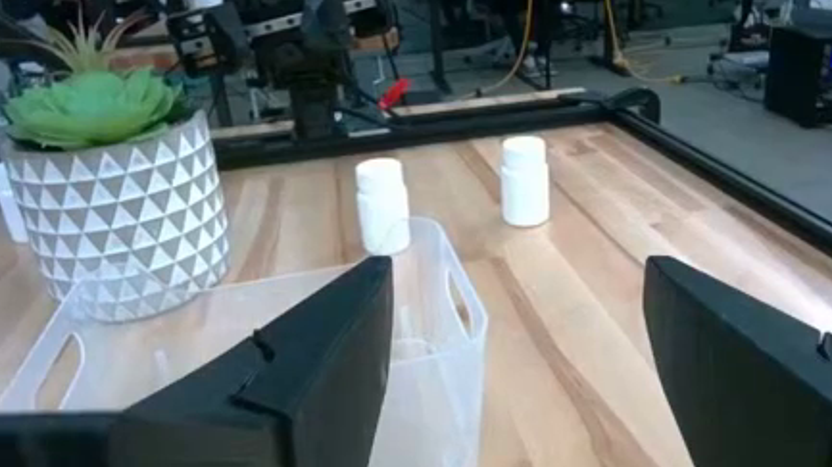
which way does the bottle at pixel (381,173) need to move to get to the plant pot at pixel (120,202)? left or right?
left
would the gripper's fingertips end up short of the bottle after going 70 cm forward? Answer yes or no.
no
